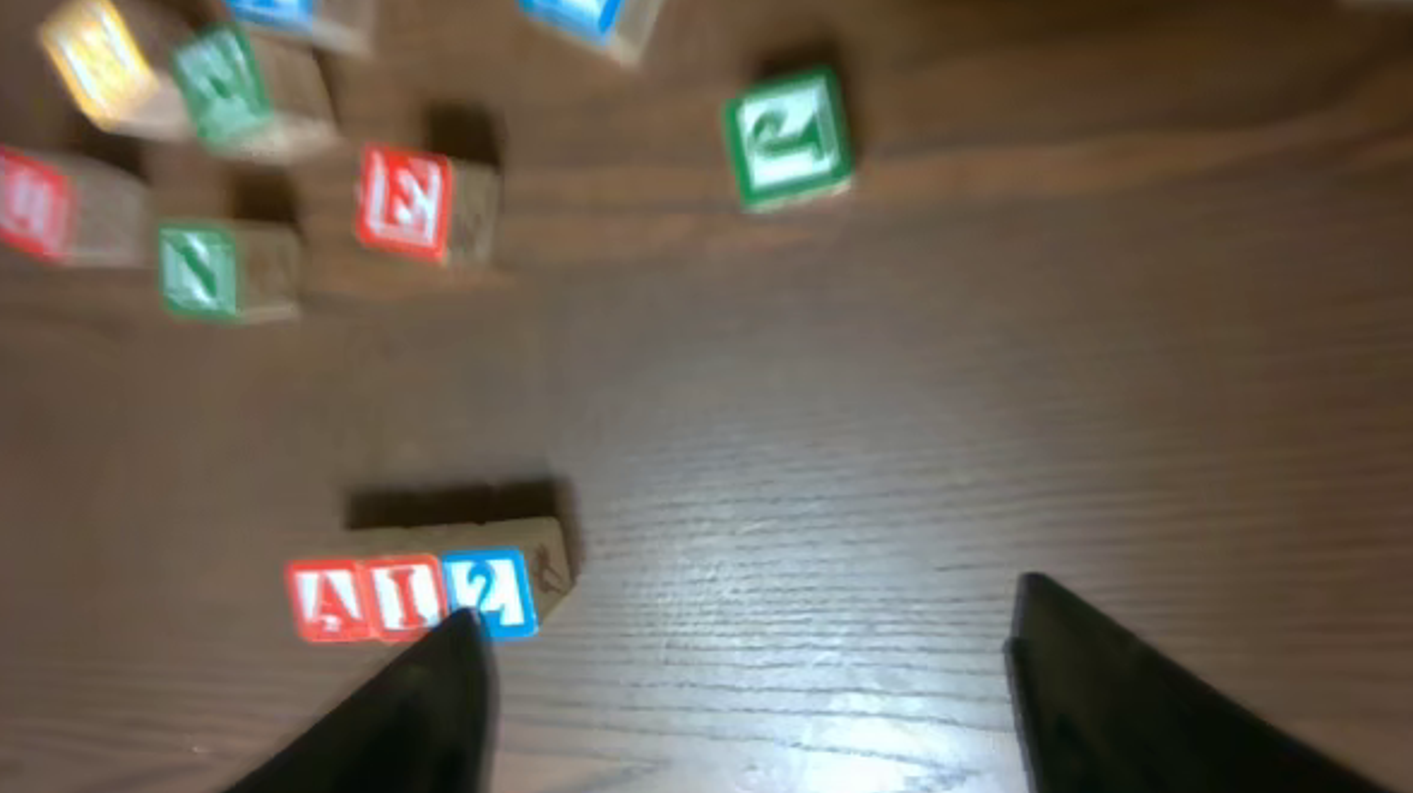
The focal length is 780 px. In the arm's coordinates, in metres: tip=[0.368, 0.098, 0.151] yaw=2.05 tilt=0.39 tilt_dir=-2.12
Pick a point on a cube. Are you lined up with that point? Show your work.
Cube: at (787, 123)
Spot straight below the gripper: (831, 434)
Error right in the picture ≈ -0.012 m
Error up in the picture ≈ 0.091 m
Picture right, in the arm's axes = (cos(yaw), sin(yaw)) = (cos(2.05), sin(2.05)) = (-0.461, 0.887)
Picture up, in the arm's axes = (-sin(yaw), cos(yaw)) = (-0.887, -0.461)
Move = error right * picture right + error up * picture up = -0.012 * (-0.461, 0.887) + 0.091 * (-0.887, -0.461) = (-0.075, -0.053) m
New position = tip + move = (0.368, 0.098) + (-0.075, -0.053) = (0.293, 0.045) m
Length of the move = sqrt((-0.075)^2 + (-0.053)^2) = 0.092 m
Lined up (within 0.02 m)? 0.092 >= 0.02, so no
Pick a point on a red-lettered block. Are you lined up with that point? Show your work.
Red-lettered block: at (328, 585)
Spot straight below the gripper: (831, 434)
Error right in the picture ≈ -0.165 m
Error up in the picture ≈ -0.054 m
Picture right, in the arm's axes = (cos(yaw), sin(yaw)) = (cos(2.05), sin(2.05)) = (-0.461, 0.887)
Picture up, in the arm's axes = (-sin(yaw), cos(yaw)) = (-0.887, -0.461)
Move = error right * picture right + error up * picture up = -0.165 * (-0.461, 0.887) + (-0.054) * (-0.887, -0.461) = (0.124, -0.121) m
New position = tip + move = (0.368, 0.098) + (0.124, -0.121) = (0.492, -0.023) m
Length of the move = sqrt(0.124^2 + (-0.121)^2) = 0.173 m
Lined up (within 0.02 m)? 0.173 >= 0.02, so no
